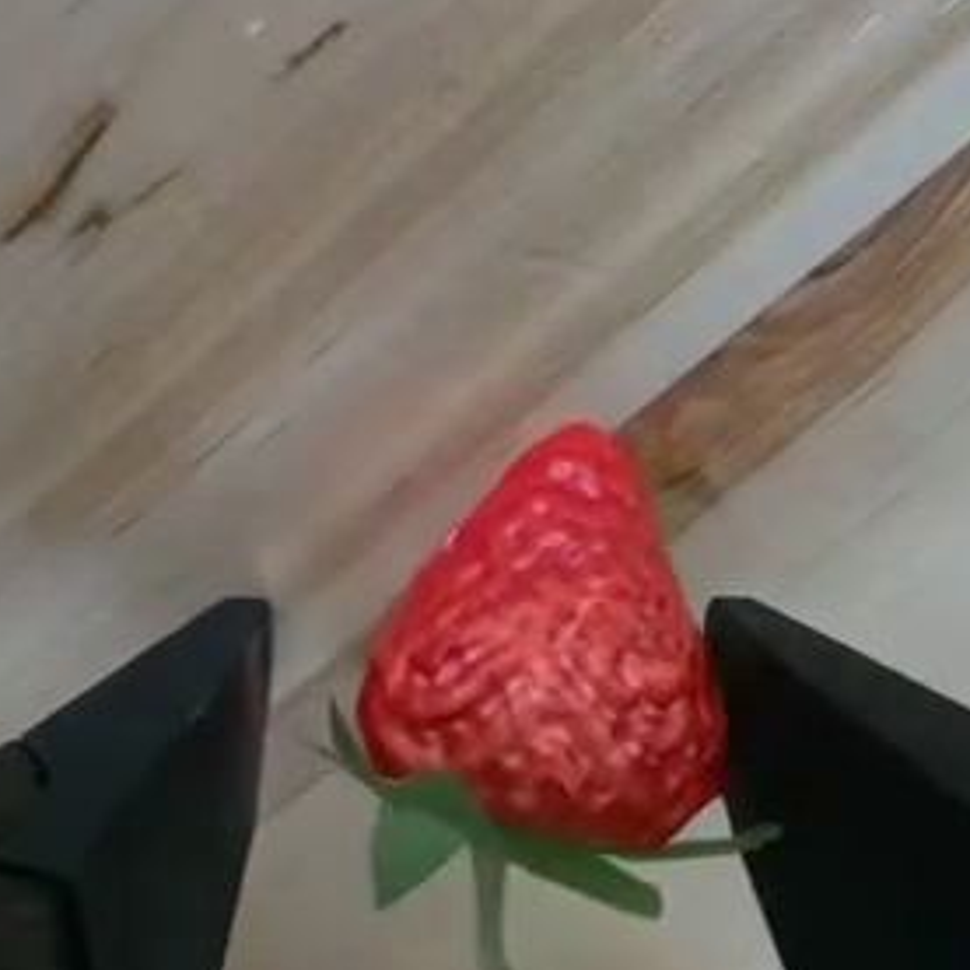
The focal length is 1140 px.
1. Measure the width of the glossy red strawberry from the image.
2.8 centimetres or so.
